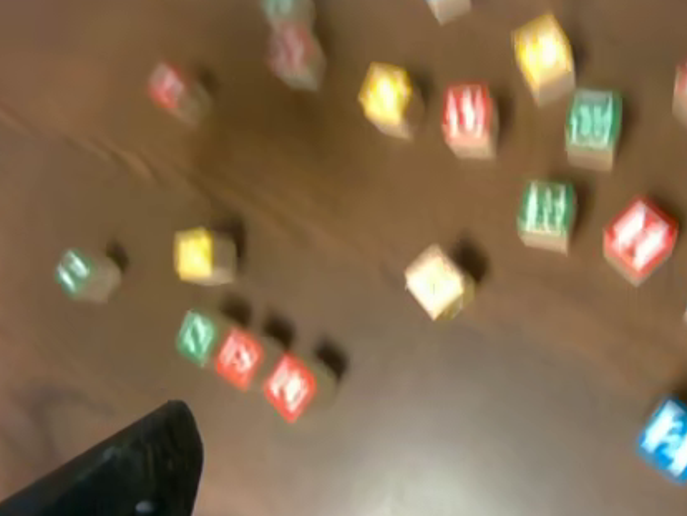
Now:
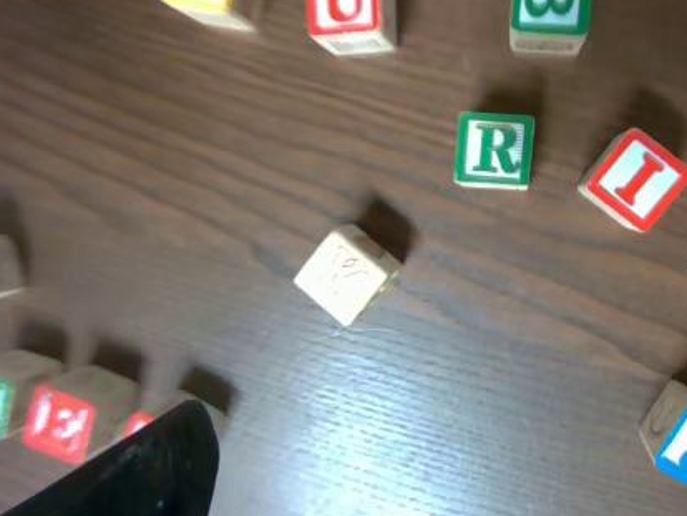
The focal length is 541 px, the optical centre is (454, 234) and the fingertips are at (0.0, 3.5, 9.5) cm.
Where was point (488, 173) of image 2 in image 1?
[539, 225]
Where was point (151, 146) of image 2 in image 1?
[333, 197]
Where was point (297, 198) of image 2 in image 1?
[414, 236]
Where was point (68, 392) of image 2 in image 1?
[250, 339]
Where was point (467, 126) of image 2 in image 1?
[529, 186]
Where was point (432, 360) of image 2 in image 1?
[490, 357]
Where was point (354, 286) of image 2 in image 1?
[445, 287]
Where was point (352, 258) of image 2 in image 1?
[445, 269]
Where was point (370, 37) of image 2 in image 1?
[480, 146]
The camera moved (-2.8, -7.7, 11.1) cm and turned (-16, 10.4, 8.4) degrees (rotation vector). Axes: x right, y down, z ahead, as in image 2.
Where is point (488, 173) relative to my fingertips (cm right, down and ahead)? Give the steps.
Match in image 1: (539, 225)
Lens distortion: small
Corrected for the turn = (539, 225) rotated by (16, -10.4, -8.4) degrees = (428, 65)
Disparity in y = 65 - 173 = -108 px
Pixels from centre = 65 - 234 = -169 px
Depth = (focal length · move down - pixels from centre · move ahead) / disparity = (541 · (-7.7) - (-169) · 11.1) / (-108) = (-4165.7 - (-1875.9)) / (-108) = -2289.8 / (-108) = 21.2 cm
Right of the camera = (x - centre x) · depth / focal length = (488 - 454) · 21.2 / 541 = 1.3 cm
Down from the camera = (y - centre y) · depth / focal length = (173 - 234) · 21.2 / 541 = -2.4 cm
From the fingertips = (right, down, depth) - fingertips = (1.3, -2.4, 21.2) - (0.0, 3.5, 9.5) = (1.3, -5.9, 11.7) cm
If I closed now, would that point be between the fingertips? no
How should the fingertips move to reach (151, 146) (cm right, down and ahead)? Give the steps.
Match in image 1: (333, 197)
Lens distortion: small
Corrected for the turn = (333, 197) rotated by (16, -10.4, -8.4) degrees = (197, 59)
Disparity in y = 59 - 146 = -87 px
Pixels from centre = 59 - 234 = -175 px
Depth = (focal length · move down - pixels from centre · move ahead) / disparity = (541 · (-7.7) - (-175) · 11.1) / (-87) = (-4165.7 - (-1942.5)) / (-87) = -2223.2 / (-87) = 25.6 cm
Right of the camera = (x - centre x) · depth / focal length = (151 - 454) · 25.6 / 541 = -14.3 cm
Down from the camera = (y - centre y) · depth / focal length = (146 - 234) · 25.6 / 541 = -4.2 cm
From the fingertips = (right, down, depth) - fingertips = (-14.3, -4.2, 25.6) - (0.0, 3.5, 9.5) = (-14.3, -7.7, 16.1) cm
If I closed now, would that point be between the fingertips? no
